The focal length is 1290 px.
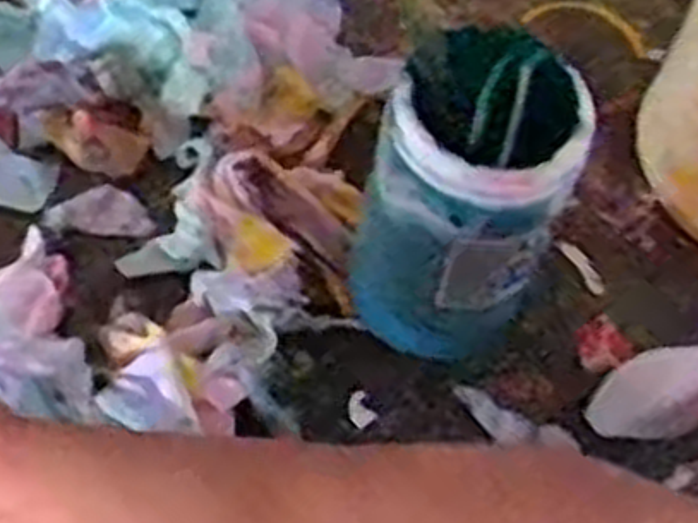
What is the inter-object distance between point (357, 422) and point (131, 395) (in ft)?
0.395

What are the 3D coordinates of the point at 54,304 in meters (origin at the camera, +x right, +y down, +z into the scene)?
(-0.152, 0.022, 0.657)

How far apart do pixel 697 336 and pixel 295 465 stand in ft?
1.085

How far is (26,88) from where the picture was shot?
71.9 cm

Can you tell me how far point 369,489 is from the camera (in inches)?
18.00

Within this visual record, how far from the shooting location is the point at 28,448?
457mm

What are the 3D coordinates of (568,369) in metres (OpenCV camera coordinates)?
(0.117, 0.057, 0.700)

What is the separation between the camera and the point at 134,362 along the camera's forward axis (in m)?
0.638

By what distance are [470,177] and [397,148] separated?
0.037 metres

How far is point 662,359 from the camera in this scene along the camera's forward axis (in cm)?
71.3

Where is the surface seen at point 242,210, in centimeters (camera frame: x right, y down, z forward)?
(-5.7, -2.7, 68.0)

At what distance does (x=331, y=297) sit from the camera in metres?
0.697

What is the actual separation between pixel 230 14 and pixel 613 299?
0.279 m

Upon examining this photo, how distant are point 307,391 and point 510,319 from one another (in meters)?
0.117

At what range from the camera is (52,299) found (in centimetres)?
65.8

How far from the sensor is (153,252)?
2.324ft

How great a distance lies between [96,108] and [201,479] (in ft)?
1.049

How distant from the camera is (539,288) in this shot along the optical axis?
713 mm
